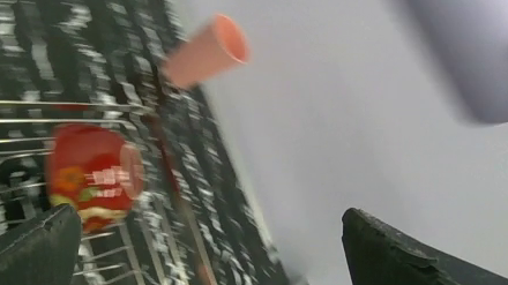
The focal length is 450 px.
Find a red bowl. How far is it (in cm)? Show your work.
Position in the image: (95, 172)
Endpoints: (95, 126), (95, 230)
Span in the image = 230 - 126 = 104 px
True span ≈ 10.4 cm
Depth = focal length * true span / span in the image = 450 * 10.4 / 104 = 45.0 cm
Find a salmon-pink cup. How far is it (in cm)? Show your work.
Position in the image: (218, 50)
Endpoints: (177, 86), (241, 30)
Span in the image = sqrt((241 - 177)^2 + (86 - 30)^2) = 85 px
True span ≈ 14.6 cm
Depth = focal length * true span / span in the image = 450 * 14.6 / 85 = 77.3 cm
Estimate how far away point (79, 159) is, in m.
0.42
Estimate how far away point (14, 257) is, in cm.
10.0
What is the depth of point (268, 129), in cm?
90.7
